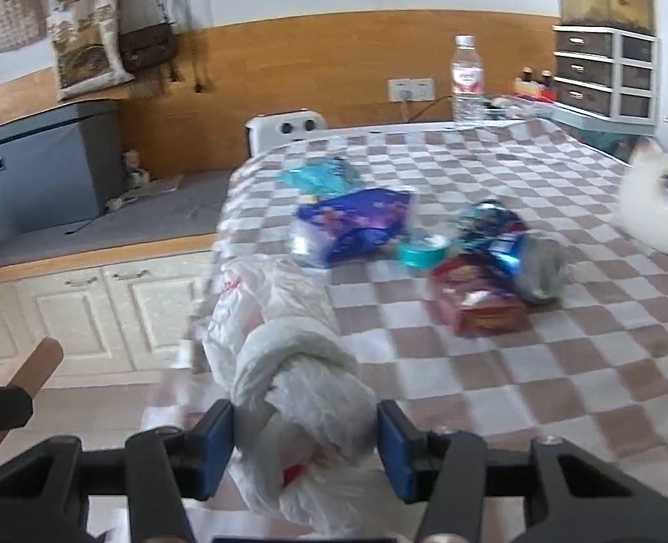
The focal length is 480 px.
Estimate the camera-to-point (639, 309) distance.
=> 34 cm.
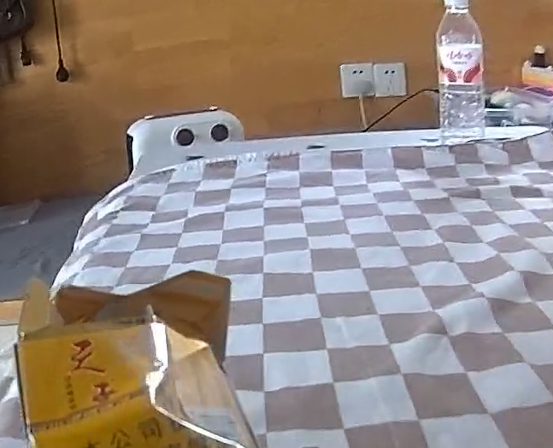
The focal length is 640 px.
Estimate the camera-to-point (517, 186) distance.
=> 67 cm.
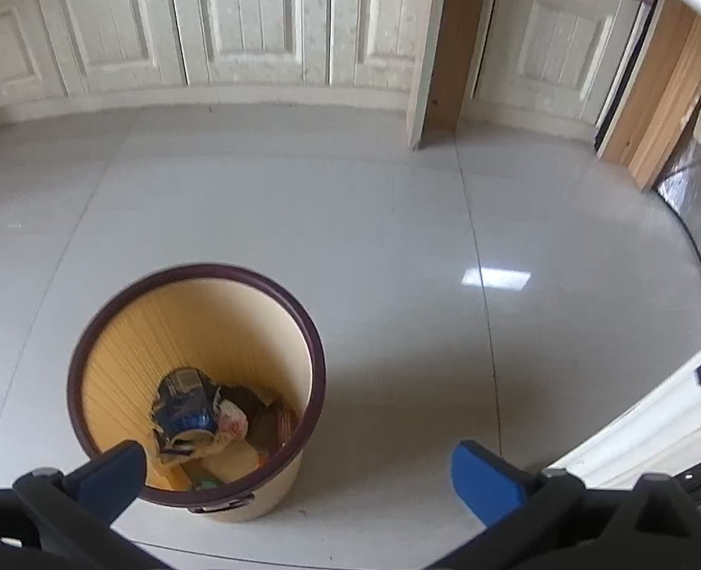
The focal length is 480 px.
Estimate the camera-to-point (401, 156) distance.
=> 101 cm.
